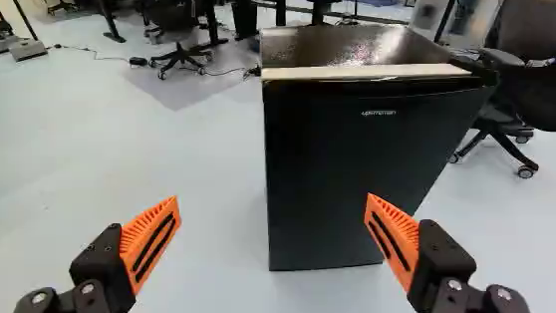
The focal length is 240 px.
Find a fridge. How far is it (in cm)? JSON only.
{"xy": [353, 184], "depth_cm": 62.7}
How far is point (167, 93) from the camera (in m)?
2.084
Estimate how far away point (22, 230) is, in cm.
107.4
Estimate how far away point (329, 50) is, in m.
0.566
